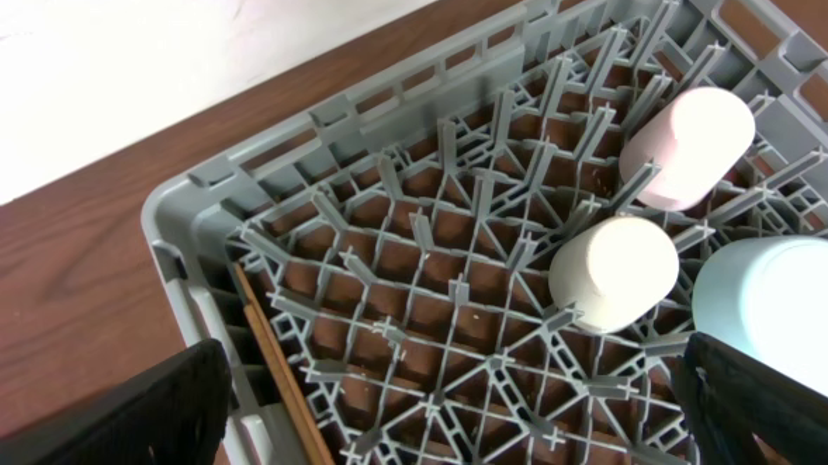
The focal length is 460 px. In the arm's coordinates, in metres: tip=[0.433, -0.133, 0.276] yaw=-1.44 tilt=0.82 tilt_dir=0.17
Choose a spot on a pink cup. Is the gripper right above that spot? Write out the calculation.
Pink cup: at (695, 139)
Where the gripper would land: (460, 392)
Offset right in the picture ≈ 0.161 m
Offset up in the picture ≈ 0.159 m
Picture right, in the arm's axes = (cos(yaw), sin(yaw)) = (cos(-1.44), sin(-1.44)) = (0.130, -0.991)
Picture up, in the arm's axes = (-sin(yaw), cos(yaw)) = (0.991, 0.130)
Move = offset right * picture right + offset up * picture up = 0.161 * (0.130, -0.991) + 0.159 * (0.991, 0.130) = (0.178, -0.139) m
Goal = tip + move = (0.433, -0.133) + (0.178, -0.139) = (0.611, -0.272) m
Distance to move = sqrt(0.178^2 + (-0.139)^2) = 0.226 m
Lined up (within 0.02 m)? 0.226 >= 0.02, so no
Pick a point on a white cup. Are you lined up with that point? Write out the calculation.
White cup: at (613, 267)
Where the gripper would land: (460, 392)
Offset right in the picture ≈ 0.095 m
Offset up in the picture ≈ 0.070 m
Picture right, in the arm's axes = (cos(yaw), sin(yaw)) = (cos(-1.44), sin(-1.44)) = (0.130, -0.991)
Picture up, in the arm's axes = (-sin(yaw), cos(yaw)) = (0.991, 0.130)
Move = offset right * picture right + offset up * picture up = 0.095 * (0.130, -0.991) + 0.070 * (0.991, 0.130) = (0.082, -0.085) m
Goal = tip + move = (0.433, -0.133) + (0.082, -0.085) = (0.515, -0.218) m
Distance to move = sqrt(0.082^2 + (-0.085)^2) = 0.118 m
Lined up (within 0.02 m)? 0.118 >= 0.02, so no
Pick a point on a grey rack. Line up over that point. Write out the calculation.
Grey rack: at (395, 207)
Where the gripper would land: (460, 392)
Offset right in the picture ≈ -0.056 m
Offset up in the picture ≈ 0.150 m
Picture right, in the arm's axes = (cos(yaw), sin(yaw)) = (cos(-1.44), sin(-1.44)) = (0.130, -0.991)
Picture up, in the arm's axes = (-sin(yaw), cos(yaw)) = (0.991, 0.130)
Move = offset right * picture right + offset up * picture up = -0.056 * (0.130, -0.991) + 0.150 * (0.991, 0.130) = (0.141, 0.075) m
Goal = tip + move = (0.433, -0.133) + (0.141, 0.075) = (0.574, -0.058) m
Distance to move = sqrt(0.141^2 + 0.075^2) = 0.160 m
Lined up before the move (within 0.02 m)? 0.160 >= 0.02, so no
